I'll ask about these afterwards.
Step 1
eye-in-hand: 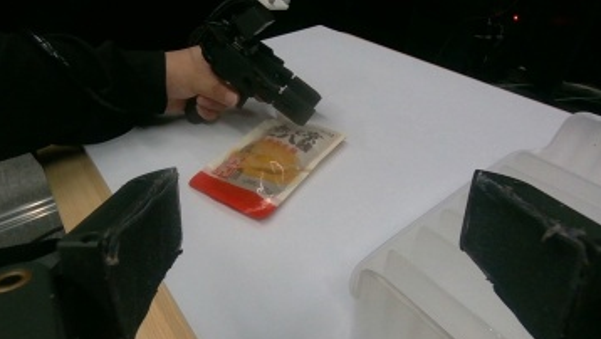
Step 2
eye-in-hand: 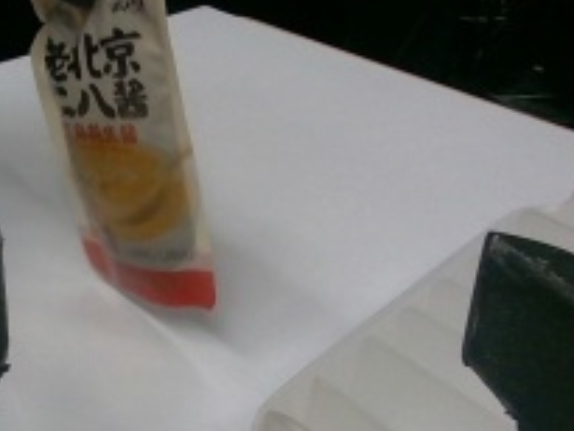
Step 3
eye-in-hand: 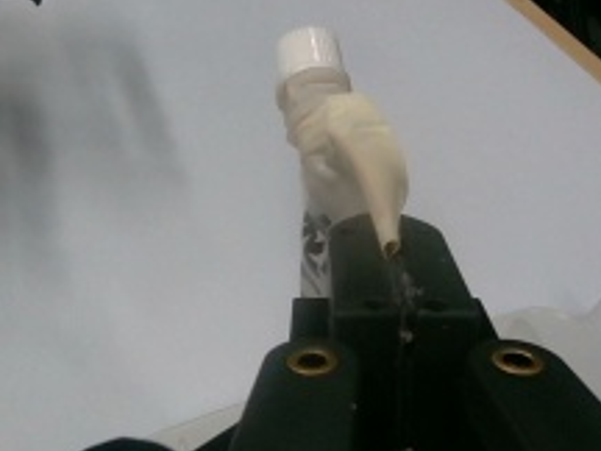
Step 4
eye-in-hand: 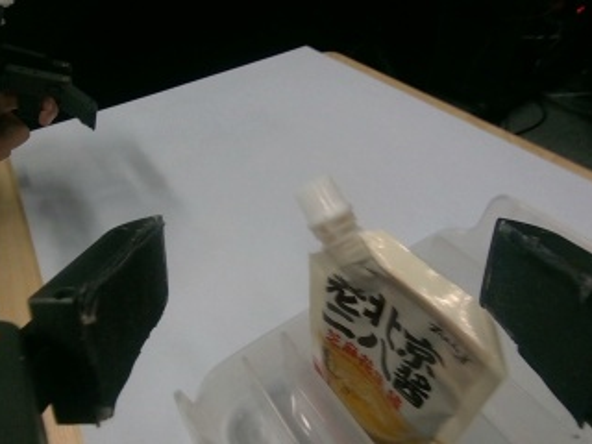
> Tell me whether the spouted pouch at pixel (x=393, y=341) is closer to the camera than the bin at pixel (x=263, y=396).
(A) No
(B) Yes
(B)
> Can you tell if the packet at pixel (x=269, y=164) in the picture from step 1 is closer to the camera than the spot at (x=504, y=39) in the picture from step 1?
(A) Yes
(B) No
(A)
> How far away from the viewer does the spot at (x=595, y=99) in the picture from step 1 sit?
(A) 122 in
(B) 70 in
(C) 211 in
(B)
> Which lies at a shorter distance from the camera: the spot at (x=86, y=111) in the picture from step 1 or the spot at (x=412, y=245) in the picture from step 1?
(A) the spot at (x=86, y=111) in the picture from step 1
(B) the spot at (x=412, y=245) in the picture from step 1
(B)
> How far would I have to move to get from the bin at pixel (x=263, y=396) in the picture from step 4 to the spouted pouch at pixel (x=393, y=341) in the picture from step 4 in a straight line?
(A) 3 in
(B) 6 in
(A)
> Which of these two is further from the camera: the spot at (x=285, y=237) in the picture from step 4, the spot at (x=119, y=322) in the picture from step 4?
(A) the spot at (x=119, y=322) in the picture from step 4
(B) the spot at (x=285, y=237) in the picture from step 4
(B)
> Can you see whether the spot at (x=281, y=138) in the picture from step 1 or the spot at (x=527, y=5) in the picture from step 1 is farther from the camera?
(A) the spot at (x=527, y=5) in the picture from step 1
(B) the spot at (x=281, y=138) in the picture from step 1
(A)
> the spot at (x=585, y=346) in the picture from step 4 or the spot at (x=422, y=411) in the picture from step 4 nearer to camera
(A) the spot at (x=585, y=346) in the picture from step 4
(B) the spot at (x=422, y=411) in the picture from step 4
(A)
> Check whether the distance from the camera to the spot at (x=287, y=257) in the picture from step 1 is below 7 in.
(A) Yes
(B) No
(B)
